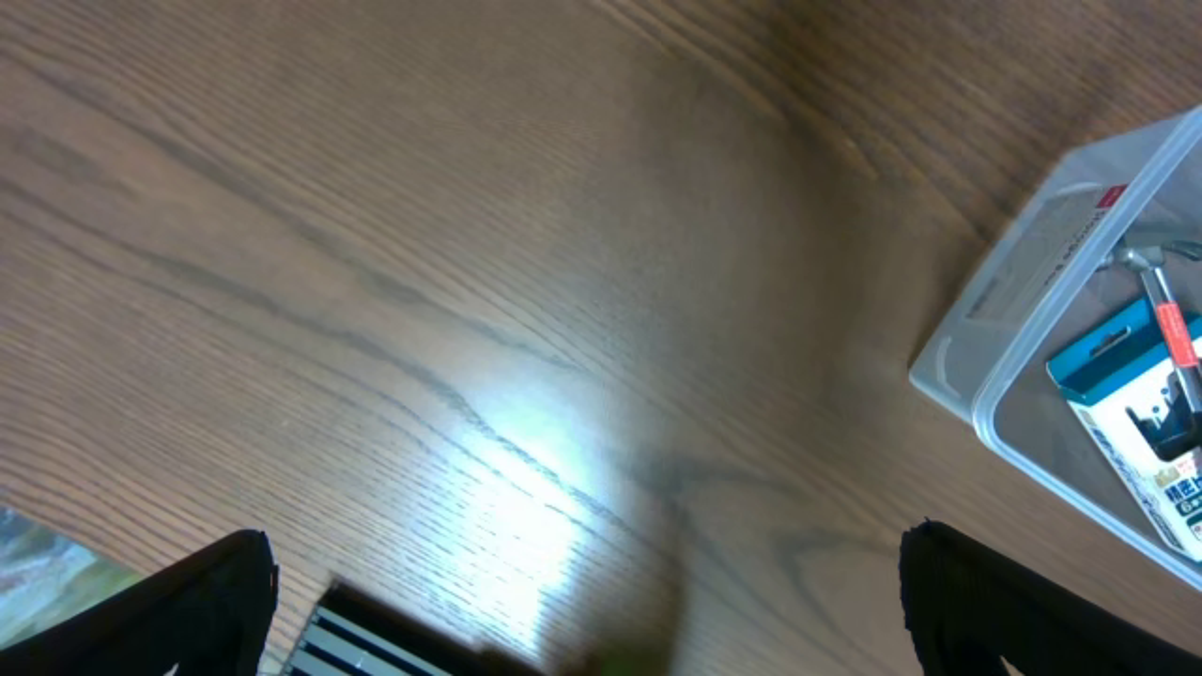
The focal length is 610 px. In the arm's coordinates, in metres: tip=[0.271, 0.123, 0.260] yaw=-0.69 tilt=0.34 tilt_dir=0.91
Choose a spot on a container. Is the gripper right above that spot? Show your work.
Container: pixel (1124, 184)
Going straight down, the gripper lands at: (606, 343)
Error right in the image ~ 0.227 m
Error up in the image ~ 0.083 m
Image right, in the arm's axes = (cos(yaw), sin(yaw)) = (cos(-0.69), sin(-0.69)) = (0.771, -0.637)
Image up, in the arm's axes = (-sin(yaw), cos(yaw)) = (0.637, 0.771)
Move = error right * image right + error up * image up = 0.227 * (0.771, -0.637) + 0.083 * (0.637, 0.771) = (0.228, -0.081) m
Goal = tip + move = (0.271, 0.123) + (0.228, -0.081) = (0.499, 0.042) m
Length of the move = sqrt(0.228**2 + (-0.081)**2) = 0.242 m
Lined up (within 0.02 m)? 0.242 >= 0.02, so no
